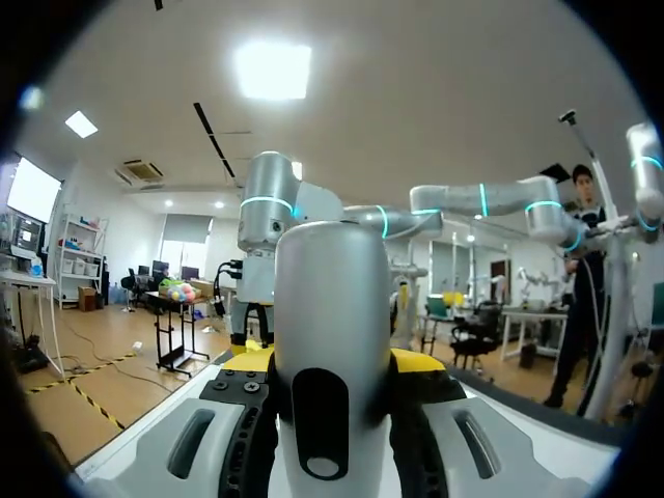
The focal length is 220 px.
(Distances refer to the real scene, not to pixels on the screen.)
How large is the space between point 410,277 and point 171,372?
8.139 feet

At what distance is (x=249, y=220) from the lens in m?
0.346

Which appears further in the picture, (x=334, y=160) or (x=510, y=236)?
(x=510, y=236)

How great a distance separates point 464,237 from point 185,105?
19.372 feet

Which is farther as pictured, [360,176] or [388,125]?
[360,176]

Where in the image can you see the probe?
[332,343]

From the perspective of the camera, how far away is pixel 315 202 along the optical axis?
410 mm

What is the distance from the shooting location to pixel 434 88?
4.493ft

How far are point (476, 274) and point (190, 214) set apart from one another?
715.4 centimetres

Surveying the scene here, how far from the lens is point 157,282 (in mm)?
3571

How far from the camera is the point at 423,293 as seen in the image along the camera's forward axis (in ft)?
16.958

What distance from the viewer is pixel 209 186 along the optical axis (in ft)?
11.421

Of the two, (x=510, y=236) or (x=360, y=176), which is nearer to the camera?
(x=360, y=176)

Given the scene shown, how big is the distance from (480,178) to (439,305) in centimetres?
202.7

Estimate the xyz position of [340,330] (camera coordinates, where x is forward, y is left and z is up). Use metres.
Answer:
(0.073, -0.001, -0.026)

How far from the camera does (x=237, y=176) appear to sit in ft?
10.509

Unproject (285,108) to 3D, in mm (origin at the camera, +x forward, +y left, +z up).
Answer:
(1803, 517, 1494)

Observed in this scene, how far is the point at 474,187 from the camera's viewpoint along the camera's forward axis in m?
0.529
